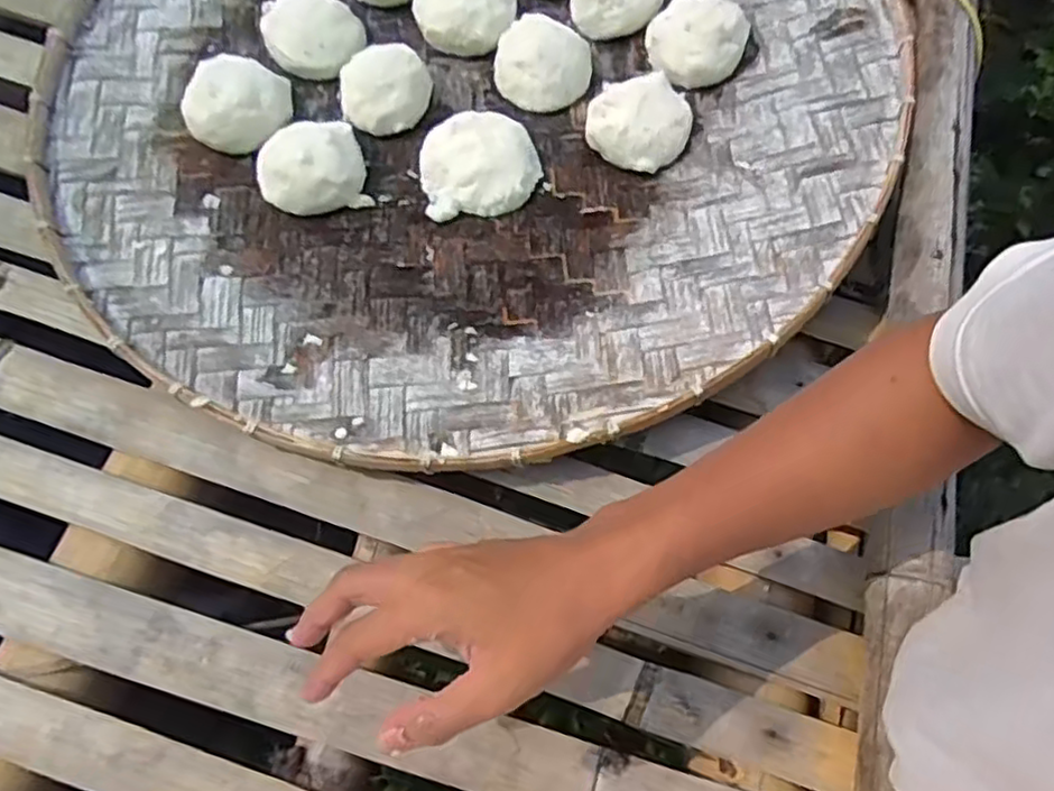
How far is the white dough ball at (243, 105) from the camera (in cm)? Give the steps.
Endpoints: (179, 106), (293, 106)
Actual size ≈ 9.3 cm
Size in the image = 293 - 179 = 114 px
Focal length ≈ 740 px
Distance from the camera = focal length × actual size / size in the image = 740 × 9.3 / 114 = 60.4 cm
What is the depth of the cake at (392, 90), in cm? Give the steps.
Endpoints: (385, 44), (385, 138)
Actual size ≈ 7.8 cm
Size in the image = 138 - 44 = 94 px
Distance from the camera = focal length × actual size / size in the image = 740 × 7.8 / 94 = 61.4 cm
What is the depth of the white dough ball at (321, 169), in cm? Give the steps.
Endpoints: (255, 169), (366, 169)
Actual size ≈ 8.8 cm
Size in the image = 366 - 255 = 111 px
Distance from the camera = focal length × actual size / size in the image = 740 × 8.8 / 111 = 58.7 cm
